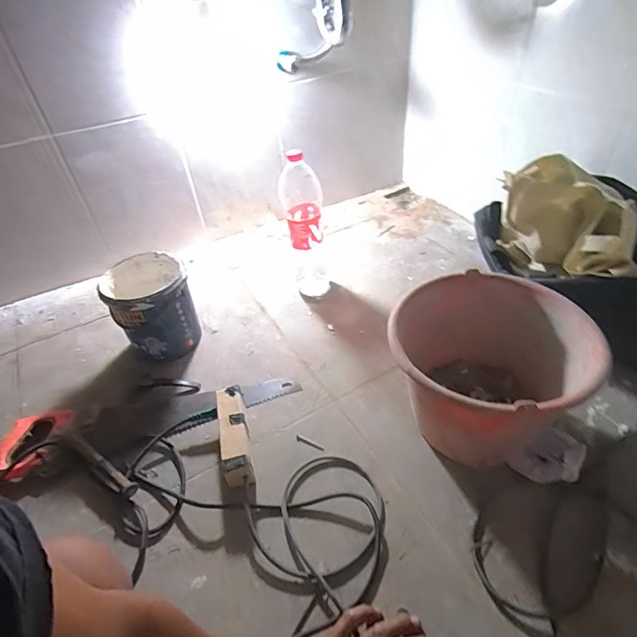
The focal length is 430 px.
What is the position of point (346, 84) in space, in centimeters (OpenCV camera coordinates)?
(7.6, -63.9, 115.0)

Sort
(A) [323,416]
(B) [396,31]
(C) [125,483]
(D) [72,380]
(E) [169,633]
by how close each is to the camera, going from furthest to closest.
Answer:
(B) [396,31]
(D) [72,380]
(A) [323,416]
(C) [125,483]
(E) [169,633]

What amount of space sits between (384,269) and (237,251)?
0.409 metres

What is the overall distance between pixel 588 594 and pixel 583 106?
846 mm

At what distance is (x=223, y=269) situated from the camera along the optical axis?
1117 mm

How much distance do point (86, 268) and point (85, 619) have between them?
108.2 cm

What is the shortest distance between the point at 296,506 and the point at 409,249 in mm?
721

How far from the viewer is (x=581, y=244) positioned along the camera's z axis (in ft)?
2.159

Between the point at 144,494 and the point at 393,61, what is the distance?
1.192m

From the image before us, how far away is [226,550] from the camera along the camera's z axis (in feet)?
1.958

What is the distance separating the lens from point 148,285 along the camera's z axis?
906 mm

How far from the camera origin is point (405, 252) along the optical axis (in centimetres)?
111.2

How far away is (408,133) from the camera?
1.299 meters

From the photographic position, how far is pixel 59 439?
725 millimetres

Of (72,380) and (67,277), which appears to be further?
(67,277)

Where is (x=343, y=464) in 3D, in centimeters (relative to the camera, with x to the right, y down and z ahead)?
(3.9, 22.9, 67.3)

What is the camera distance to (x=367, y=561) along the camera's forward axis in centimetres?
56.5

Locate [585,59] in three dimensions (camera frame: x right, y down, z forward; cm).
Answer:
(51.2, -49.8, 79.6)

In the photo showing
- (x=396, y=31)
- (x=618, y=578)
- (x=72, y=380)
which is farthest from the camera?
(x=396, y=31)

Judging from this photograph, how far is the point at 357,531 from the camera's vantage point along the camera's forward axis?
1.946 feet

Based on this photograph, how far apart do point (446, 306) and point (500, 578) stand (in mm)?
393

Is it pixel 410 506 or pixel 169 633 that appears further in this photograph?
pixel 410 506

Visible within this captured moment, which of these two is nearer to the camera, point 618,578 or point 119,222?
point 618,578
